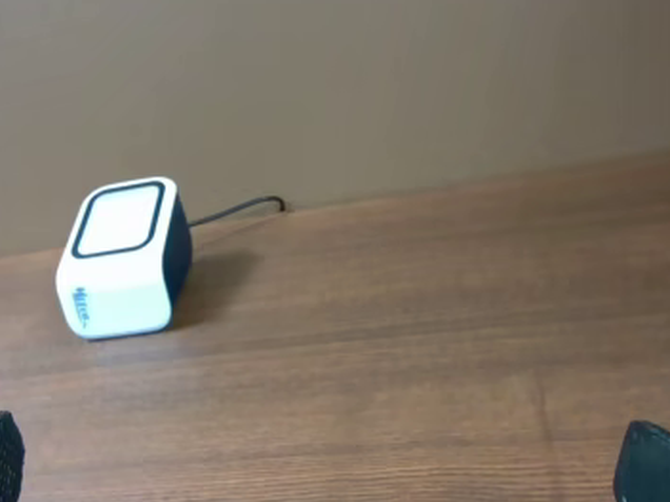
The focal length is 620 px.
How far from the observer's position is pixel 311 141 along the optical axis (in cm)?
60.5

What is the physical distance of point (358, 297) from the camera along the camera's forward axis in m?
0.47

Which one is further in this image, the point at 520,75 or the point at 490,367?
the point at 520,75

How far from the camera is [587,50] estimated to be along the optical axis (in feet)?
1.79

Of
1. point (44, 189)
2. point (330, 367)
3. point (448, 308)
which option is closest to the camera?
point (330, 367)

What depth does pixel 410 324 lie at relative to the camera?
0.43 meters

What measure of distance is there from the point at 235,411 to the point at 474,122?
355 millimetres

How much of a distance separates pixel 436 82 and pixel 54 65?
0.37 m

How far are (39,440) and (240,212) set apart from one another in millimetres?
313

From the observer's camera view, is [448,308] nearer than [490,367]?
No

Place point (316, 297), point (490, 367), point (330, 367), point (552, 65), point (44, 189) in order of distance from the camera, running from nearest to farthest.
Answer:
point (490, 367)
point (330, 367)
point (316, 297)
point (552, 65)
point (44, 189)

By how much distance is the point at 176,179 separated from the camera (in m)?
0.64

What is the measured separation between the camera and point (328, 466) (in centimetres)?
33.5

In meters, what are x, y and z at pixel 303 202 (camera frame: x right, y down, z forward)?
(-0.033, -0.051, 0.640)

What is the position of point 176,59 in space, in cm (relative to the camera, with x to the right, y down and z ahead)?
(-15.0, -18.1, 57.2)

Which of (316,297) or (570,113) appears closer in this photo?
(316,297)

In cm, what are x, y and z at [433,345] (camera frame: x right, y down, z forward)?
(6.4, 6.1, 40.8)

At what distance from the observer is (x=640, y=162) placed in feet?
1.91

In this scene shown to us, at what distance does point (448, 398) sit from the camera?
1.192 ft

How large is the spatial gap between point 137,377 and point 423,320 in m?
0.21

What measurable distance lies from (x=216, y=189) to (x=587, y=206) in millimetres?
357

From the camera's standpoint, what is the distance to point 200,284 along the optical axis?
54.0 centimetres

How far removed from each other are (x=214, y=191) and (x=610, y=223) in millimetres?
377
